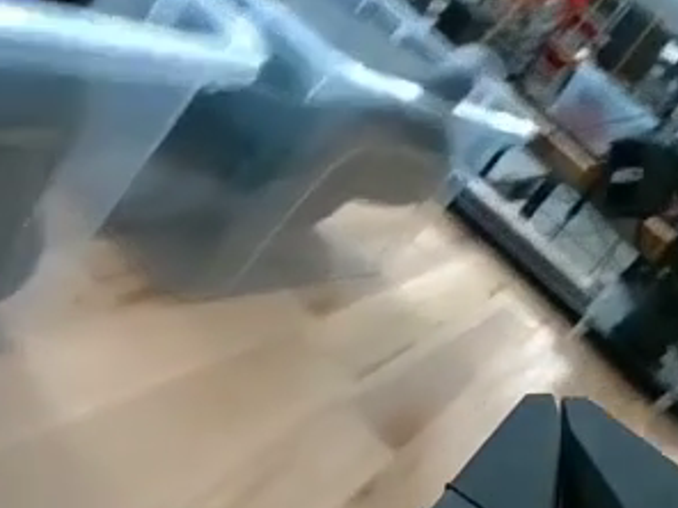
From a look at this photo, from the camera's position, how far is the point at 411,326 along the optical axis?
0.49 meters

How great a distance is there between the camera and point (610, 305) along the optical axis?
708 millimetres

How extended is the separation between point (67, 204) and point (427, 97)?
176 mm

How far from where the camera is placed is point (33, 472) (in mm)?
265

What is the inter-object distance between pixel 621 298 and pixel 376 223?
35.7 cm

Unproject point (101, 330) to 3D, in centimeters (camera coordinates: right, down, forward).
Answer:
(-9.7, 3.3, 33.8)

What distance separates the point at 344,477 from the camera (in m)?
0.34

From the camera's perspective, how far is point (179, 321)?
371mm

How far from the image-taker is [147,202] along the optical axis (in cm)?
38.0

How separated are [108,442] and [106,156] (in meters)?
0.10

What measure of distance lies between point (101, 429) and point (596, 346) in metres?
0.51

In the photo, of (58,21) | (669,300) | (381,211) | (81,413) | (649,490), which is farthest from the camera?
(669,300)

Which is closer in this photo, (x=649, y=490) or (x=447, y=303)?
(x=649, y=490)

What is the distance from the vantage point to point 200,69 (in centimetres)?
24.8

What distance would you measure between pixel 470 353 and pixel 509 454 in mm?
443

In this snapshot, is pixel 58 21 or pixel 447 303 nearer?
pixel 58 21

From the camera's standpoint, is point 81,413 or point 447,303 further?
point 447,303

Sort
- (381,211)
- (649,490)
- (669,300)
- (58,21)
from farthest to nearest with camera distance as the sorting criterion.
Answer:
(669,300)
(381,211)
(58,21)
(649,490)

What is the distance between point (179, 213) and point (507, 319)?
1.035 ft

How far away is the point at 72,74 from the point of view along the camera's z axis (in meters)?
0.22

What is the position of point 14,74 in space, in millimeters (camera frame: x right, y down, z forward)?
(-77, -43, 205)

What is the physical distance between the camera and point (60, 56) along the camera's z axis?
0.671 feet

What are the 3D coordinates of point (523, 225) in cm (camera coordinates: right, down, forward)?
(19.4, -3.1, 76.7)
